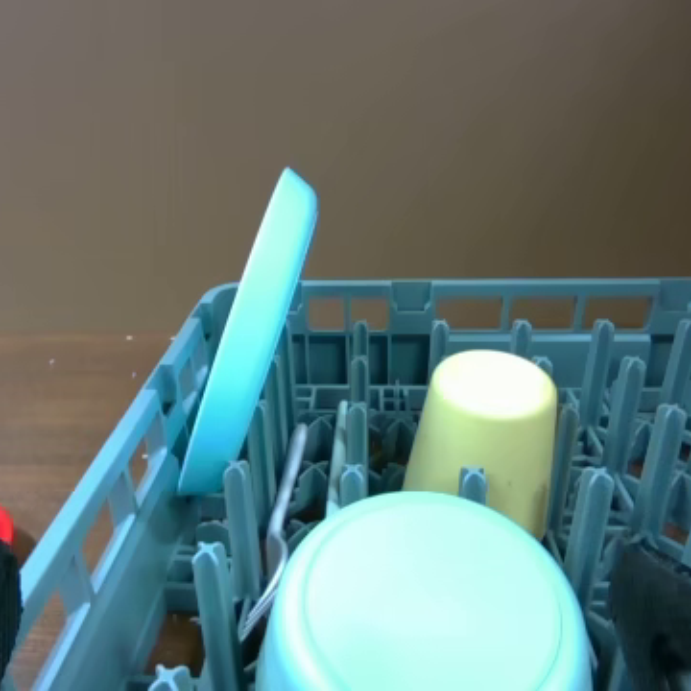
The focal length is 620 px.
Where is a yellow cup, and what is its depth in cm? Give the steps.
Position in the image: (488, 405)
Edge pixels: (421, 417), (552, 453)
Size in pixels = sqrt((552 - 421)^2 + (453 - 417)^2) = 136 px
Real size: about 6.0 cm
Depth = focal length * real size / size in pixels = 620 * 6.0 / 136 = 27.4 cm
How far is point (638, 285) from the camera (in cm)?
43.9
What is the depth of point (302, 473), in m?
0.369
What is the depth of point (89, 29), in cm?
52.8
